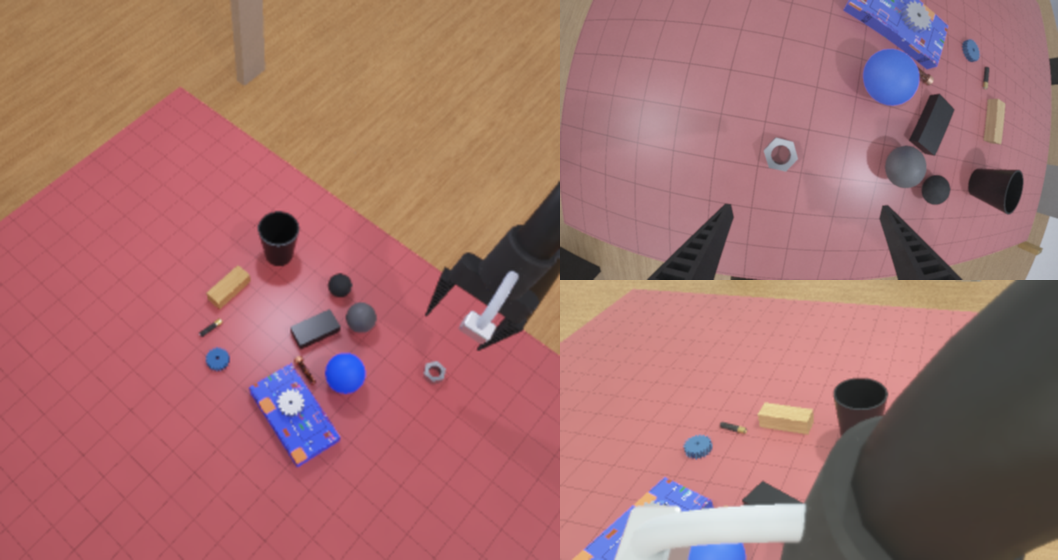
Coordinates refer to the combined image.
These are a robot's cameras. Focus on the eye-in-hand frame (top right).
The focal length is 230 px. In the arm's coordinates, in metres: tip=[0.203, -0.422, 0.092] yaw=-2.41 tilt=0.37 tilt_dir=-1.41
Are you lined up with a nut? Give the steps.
Nut: at (786, 162)
Going straight down, the gripper lands at: (782, 170)
Offset right in the image ≈ 0.004 m
Offset up in the image ≈ 0.012 m
Image right, in the arm's axes = (cos(yaw), sin(yaw)) = (cos(-2.41), sin(-2.41)) = (-0.744, -0.668)
Image up, in the arm's axes = (-sin(yaw), cos(yaw)) = (0.668, -0.744)
Move = offset right × image right + offset up × image up = 0.004 × (-0.744, -0.668) + 0.012 × (0.668, -0.744) = (0.005, -0.012) m
Target = tip + move = (0.203, -0.422) + (0.005, -0.012) = (0.208, -0.434) m
Length of the move = √(0.005² + (-0.012)²) = 0.013 m
Lined up (within 0.02 m)? 0.013 < 0.02, so yes
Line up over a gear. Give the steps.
Gear: at (916, 16)
Going straight down, the gripper lands at: (782, 170)
Offset right in the image ≈ 0.158 m
Offset up in the image ≈ 0.194 m
Image right, in the arm's axes = (cos(yaw), sin(yaw)) = (cos(-2.41), sin(-2.41)) = (-0.744, -0.668)
Image up, in the arm's axes = (-sin(yaw), cos(yaw)) = (0.668, -0.744)
Move = offset right × image right + offset up × image up = 0.158 × (-0.744, -0.668) + 0.194 × (0.668, -0.744) = (0.012, -0.250) m
Target = tip + move = (0.203, -0.422) + (0.012, -0.250) = (0.215, -0.672) m
Length of the move = √(0.012² + (-0.250)²) = 0.250 m
Lined up to begin with (within 0.02 m)? 0.250 ≥ 0.02, so no
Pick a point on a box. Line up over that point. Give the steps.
Box: at (900, 33)
Going straight down, the gripper lands at: (782, 170)
Offset right in the image ≈ 0.141 m
Offset up in the image ≈ 0.170 m
Image right, in the arm's axes = (cos(yaw), sin(yaw)) = (cos(-2.41), sin(-2.41)) = (-0.744, -0.668)
Image up, in the arm's axes = (-sin(yaw), cos(yaw)) = (0.668, -0.744)
Move = offset right × image right + offset up × image up = 0.141 × (-0.744, -0.668) + 0.170 × (0.668, -0.744) = (0.009, -0.221) m
Target = tip + move = (0.203, -0.422) + (0.009, -0.221) = (0.212, -0.643) m
Length of the move = √(0.009² + (-0.221)²) = 0.221 m
Lined up to begin with (within 0.02 m)? 0.221 ≥ 0.02, so no
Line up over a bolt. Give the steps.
Bolt: at (925, 78)
Going straight down, the gripper lands at: (782, 170)
Offset right in the image ≈ 0.190 m
Offset up in the image ≈ 0.121 m
Image right, in the arm's axes = (cos(yaw), sin(yaw)) = (cos(-2.41), sin(-2.41)) = (-0.744, -0.668)
Image up, in the arm's axes = (-sin(yaw), cos(yaw)) = (0.668, -0.744)
Move = offset right × image right + offset up × image up = 0.190 × (-0.744, -0.668) + 0.121 × (0.668, -0.744) = (-0.061, -0.217) m
Target = tip + move = (0.203, -0.422) + (-0.061, -0.217) = (0.142, -0.639) m
Length of the move = √((-0.061)² + (-0.217)²) = 0.225 m
Lined up to begin with (within 0.02 m)? 0.225 ≥ 0.02, so no
